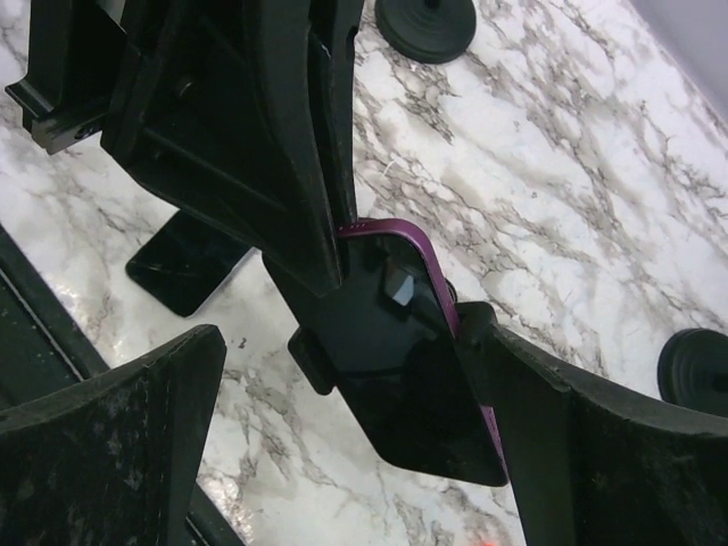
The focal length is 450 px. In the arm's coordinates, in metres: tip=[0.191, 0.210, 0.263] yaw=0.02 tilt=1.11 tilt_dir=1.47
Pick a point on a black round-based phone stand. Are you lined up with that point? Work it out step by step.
Black round-based phone stand: at (430, 31)
Spot straight below the gripper: (334, 343)
Gap right in the image ~ 0.127 m
Gap up in the image ~ 0.337 m
Image right, in the arm's axes = (cos(yaw), sin(yaw)) = (cos(0.02), sin(0.02)) = (1.000, 0.020)
Image up, in the arm's axes = (-sin(yaw), cos(yaw)) = (-0.020, 1.000)
Move = gap right * image right + gap up * image up = 0.127 * (1.000, 0.020) + 0.337 * (-0.020, 1.000) = (0.120, 0.340) m
Target = tip + move = (0.191, 0.210) + (0.120, 0.340) = (0.311, 0.550) m
Distance to move = sqrt(0.120**2 + 0.340**2) = 0.361 m
Lined up (within 0.02 m)? 0.361 >= 0.02, so no
